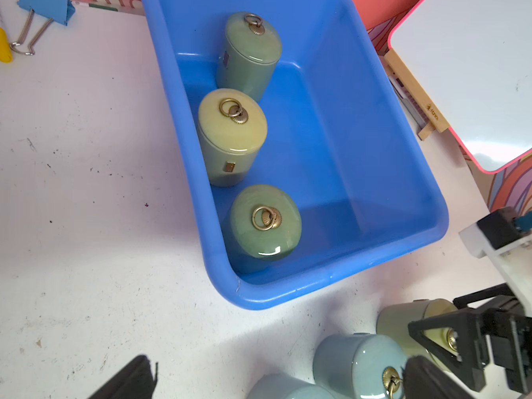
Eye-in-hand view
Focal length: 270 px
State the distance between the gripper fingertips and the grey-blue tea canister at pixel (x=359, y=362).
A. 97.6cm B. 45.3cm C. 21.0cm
C
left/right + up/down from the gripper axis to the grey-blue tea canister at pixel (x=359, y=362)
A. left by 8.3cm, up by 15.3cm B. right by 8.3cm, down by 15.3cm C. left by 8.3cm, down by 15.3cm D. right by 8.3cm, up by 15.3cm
B
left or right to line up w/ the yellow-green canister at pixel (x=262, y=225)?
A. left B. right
A
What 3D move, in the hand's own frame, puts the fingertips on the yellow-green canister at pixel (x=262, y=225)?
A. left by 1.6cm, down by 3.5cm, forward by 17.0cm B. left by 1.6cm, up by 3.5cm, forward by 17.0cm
A
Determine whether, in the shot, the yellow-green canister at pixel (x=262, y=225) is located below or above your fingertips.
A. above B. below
A
